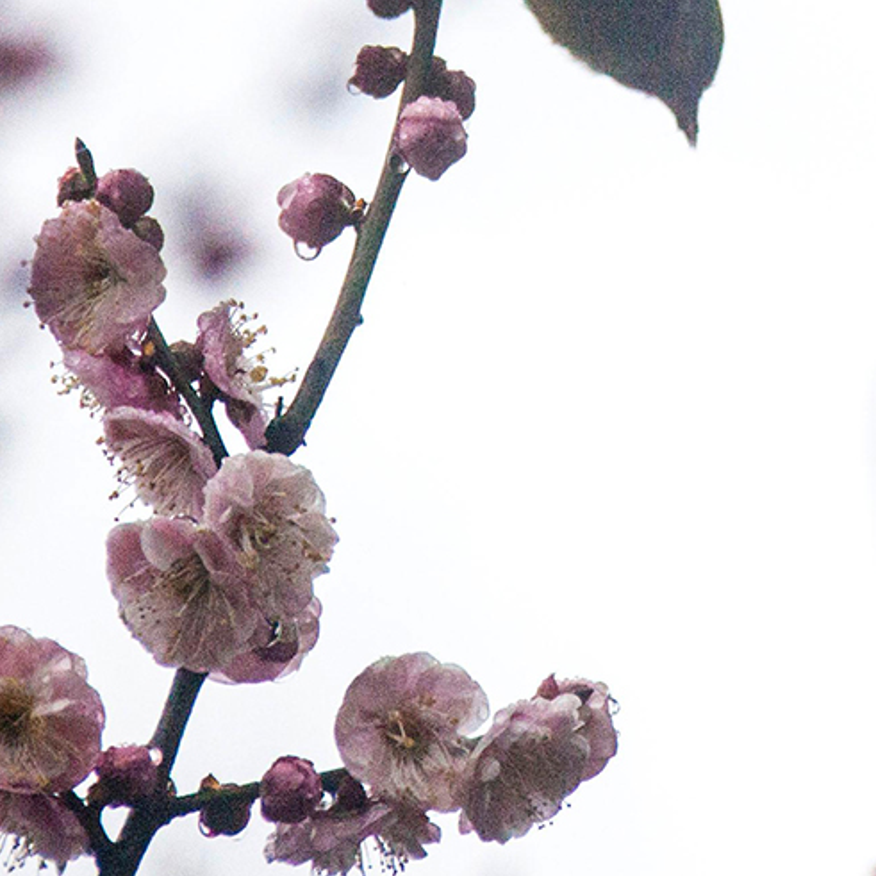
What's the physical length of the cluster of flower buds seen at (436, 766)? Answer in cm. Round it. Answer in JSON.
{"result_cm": 5}
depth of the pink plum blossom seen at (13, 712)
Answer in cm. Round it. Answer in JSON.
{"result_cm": 50}
